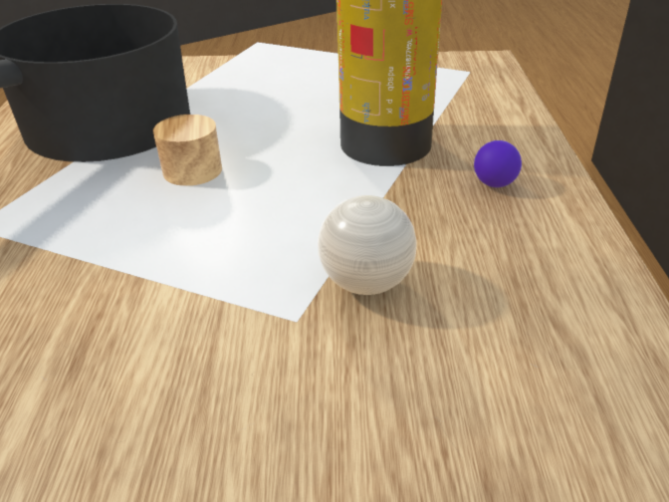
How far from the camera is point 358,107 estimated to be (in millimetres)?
553

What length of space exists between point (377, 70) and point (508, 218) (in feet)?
0.533

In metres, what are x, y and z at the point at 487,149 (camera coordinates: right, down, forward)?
(0.127, -0.084, 0.524)

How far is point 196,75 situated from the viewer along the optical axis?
76.3cm

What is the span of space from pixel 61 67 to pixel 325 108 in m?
0.260

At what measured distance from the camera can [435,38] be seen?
1.734ft

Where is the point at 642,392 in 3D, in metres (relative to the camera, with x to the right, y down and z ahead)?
(0.178, 0.082, 0.362)

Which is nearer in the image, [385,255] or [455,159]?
[385,255]

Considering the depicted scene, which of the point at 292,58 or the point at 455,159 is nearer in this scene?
the point at 455,159

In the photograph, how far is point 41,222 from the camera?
519mm

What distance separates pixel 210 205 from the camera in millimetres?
533

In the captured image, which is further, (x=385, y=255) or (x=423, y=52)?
(x=423, y=52)

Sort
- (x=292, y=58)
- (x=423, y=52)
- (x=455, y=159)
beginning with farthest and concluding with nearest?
(x=292, y=58), (x=455, y=159), (x=423, y=52)

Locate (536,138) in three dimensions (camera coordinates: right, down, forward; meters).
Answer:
(0.197, -0.109, 0.614)

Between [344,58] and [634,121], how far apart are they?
4.947ft

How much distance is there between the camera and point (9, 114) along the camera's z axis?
68.7 cm

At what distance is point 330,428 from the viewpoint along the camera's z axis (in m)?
0.350

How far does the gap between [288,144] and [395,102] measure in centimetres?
12.5

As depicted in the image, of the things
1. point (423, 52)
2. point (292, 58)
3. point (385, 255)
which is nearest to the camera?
point (385, 255)

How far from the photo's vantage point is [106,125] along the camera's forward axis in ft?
1.902

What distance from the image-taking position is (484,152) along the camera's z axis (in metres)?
0.525

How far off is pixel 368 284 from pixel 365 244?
0.028 meters

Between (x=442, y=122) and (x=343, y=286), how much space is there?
298 mm
